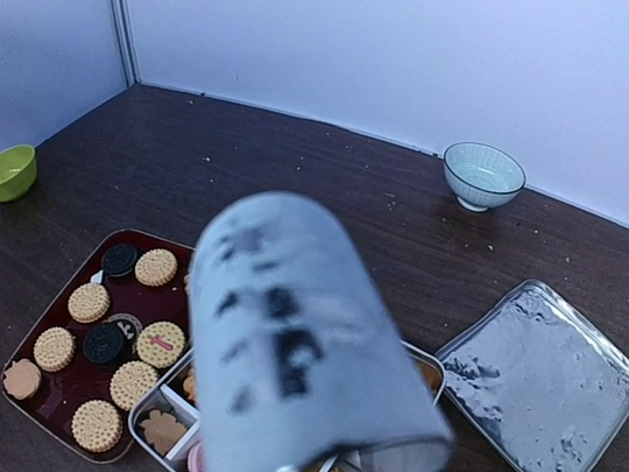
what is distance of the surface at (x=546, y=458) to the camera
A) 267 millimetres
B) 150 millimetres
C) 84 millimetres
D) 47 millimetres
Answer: A
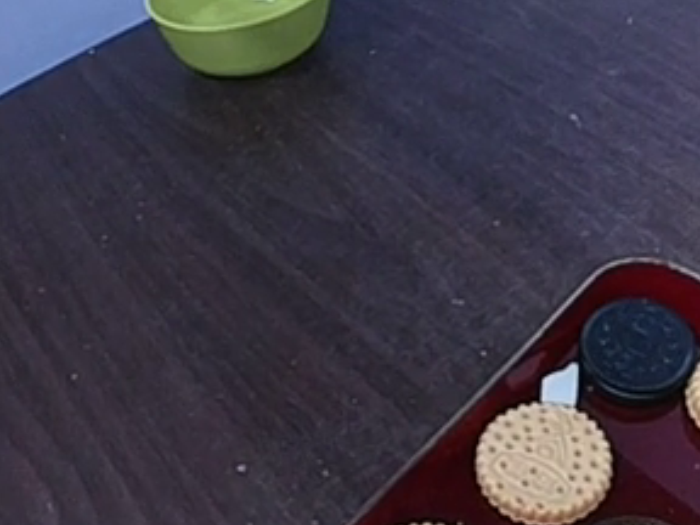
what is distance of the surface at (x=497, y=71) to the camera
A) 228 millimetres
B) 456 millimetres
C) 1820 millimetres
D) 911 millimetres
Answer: B
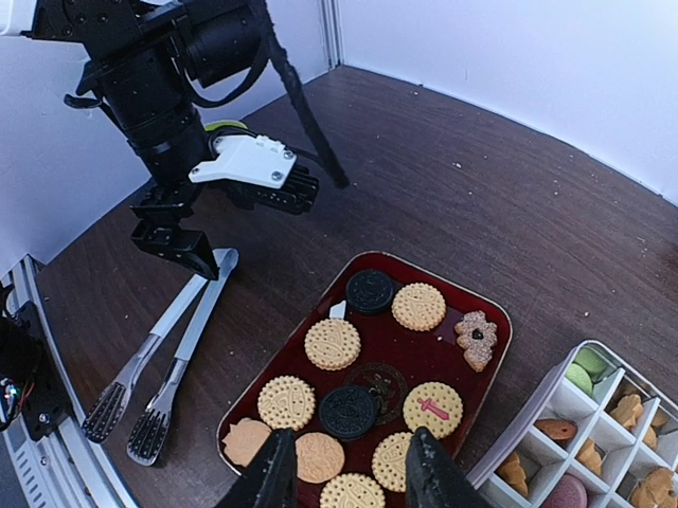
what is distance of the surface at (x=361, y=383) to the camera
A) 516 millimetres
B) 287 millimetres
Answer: B
